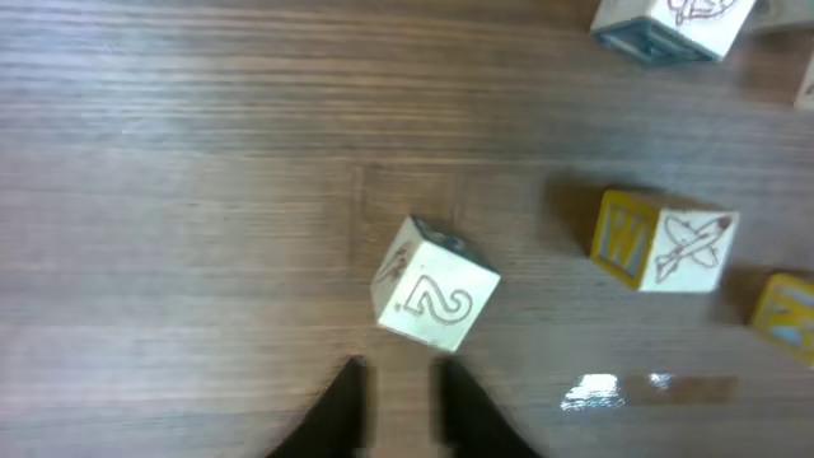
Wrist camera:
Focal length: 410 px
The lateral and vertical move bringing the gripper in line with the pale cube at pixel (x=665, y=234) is 8.4 cm to the right and 1.3 cm up.
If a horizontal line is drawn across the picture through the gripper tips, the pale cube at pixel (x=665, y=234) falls above it.
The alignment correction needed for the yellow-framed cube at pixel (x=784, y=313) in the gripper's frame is 16.2 cm to the right and 3.8 cm down.
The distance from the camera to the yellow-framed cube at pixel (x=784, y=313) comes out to 17.6 cm.
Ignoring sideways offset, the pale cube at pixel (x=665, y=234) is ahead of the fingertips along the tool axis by 4.8 cm.
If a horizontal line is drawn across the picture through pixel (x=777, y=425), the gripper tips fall above it.
